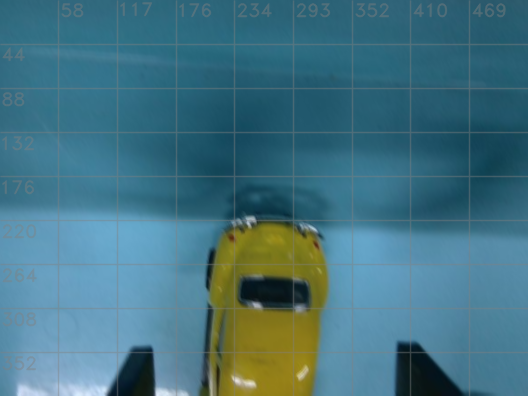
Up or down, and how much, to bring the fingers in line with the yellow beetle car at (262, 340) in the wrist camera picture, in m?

0.016 meters up

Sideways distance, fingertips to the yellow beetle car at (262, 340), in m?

0.005 meters left

